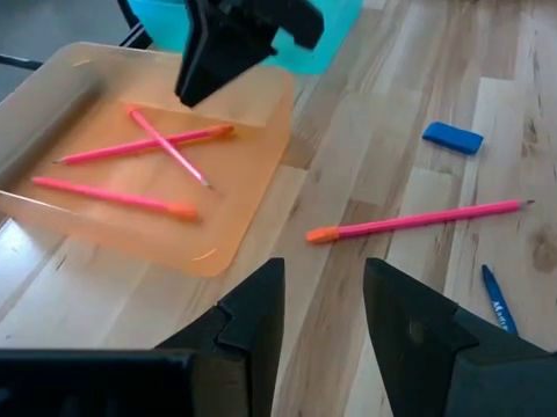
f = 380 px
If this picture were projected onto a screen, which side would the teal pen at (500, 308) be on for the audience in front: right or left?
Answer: right
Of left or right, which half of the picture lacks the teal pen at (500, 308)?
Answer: left
